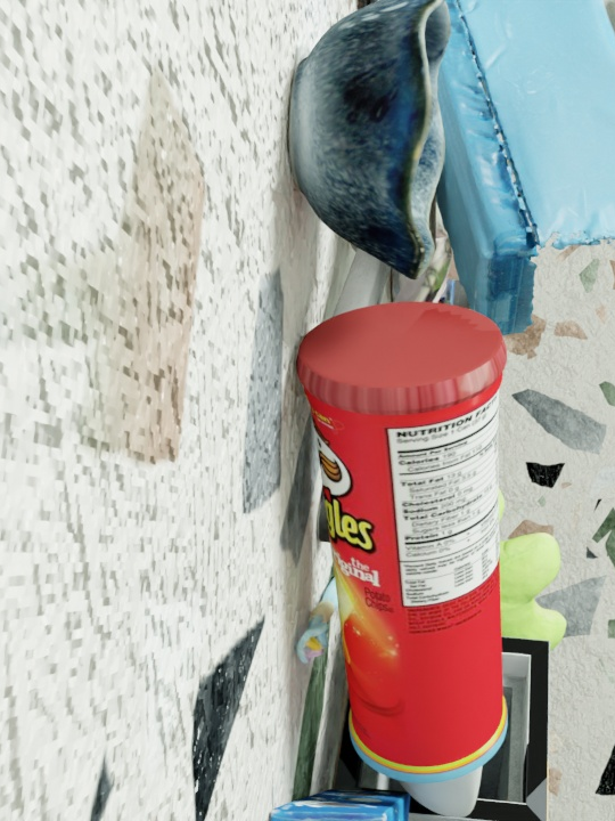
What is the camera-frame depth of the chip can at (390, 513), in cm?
48.0
